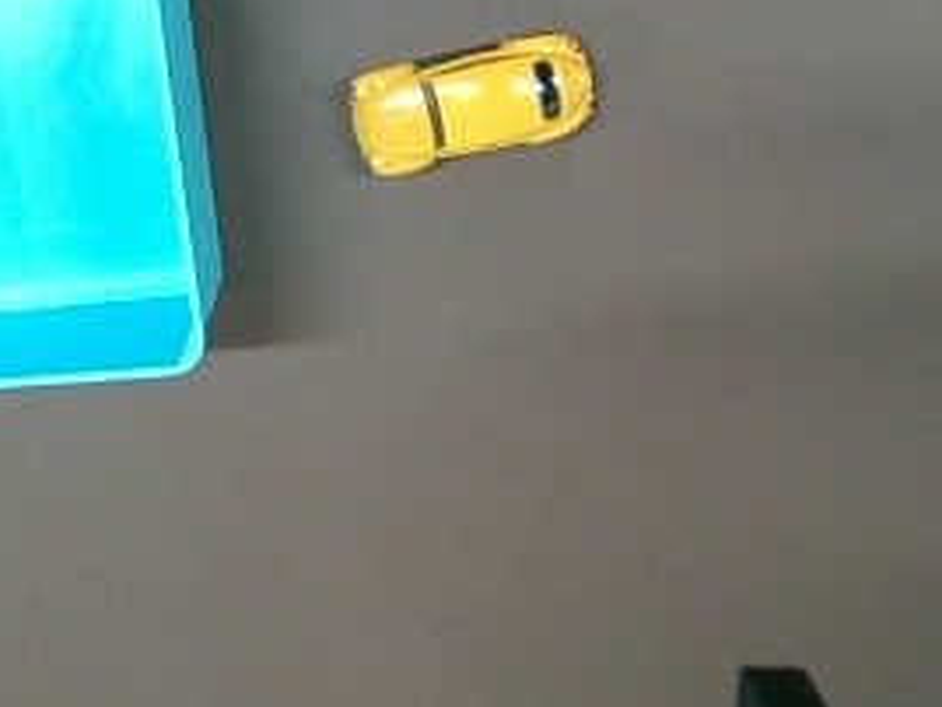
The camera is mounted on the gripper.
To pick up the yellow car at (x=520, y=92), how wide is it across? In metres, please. 0.046
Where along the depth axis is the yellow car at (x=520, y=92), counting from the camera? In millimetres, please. 585
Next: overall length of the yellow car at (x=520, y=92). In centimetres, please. 10.5
